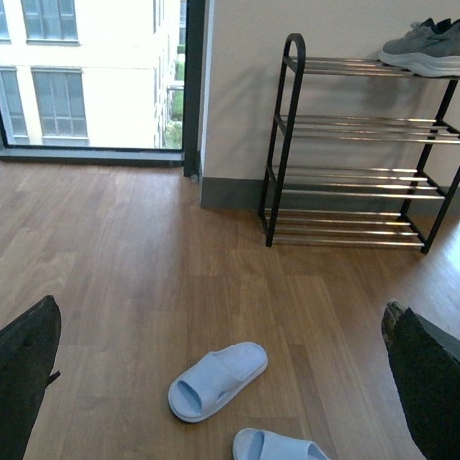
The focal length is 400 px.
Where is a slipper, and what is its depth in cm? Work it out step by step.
Position in the image: (216, 379)
Opposite edges: (201, 360), (232, 398)
Size in pixels = √((232 − 201)² + (398 − 360)²) = 49 px
Actual size ≈ 7.7 cm
Distance = focal length × actual size ÷ size in pixels = 400 × 7.7 ÷ 49 = 62.9 cm
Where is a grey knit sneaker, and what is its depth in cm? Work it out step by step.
Position in the image: (428, 51)
Opposite edges: (423, 75), (425, 22)
Size in pixels = √((425 − 423)² + (75 − 22)²) = 53 px
Actual size ≈ 11.0 cm
Distance = focal length × actual size ÷ size in pixels = 400 × 11.0 ÷ 53 = 83.0 cm
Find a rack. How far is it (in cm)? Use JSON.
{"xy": [393, 186], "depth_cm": 112.2}
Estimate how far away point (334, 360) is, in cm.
73.0
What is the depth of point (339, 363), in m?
0.724
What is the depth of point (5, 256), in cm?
99.1
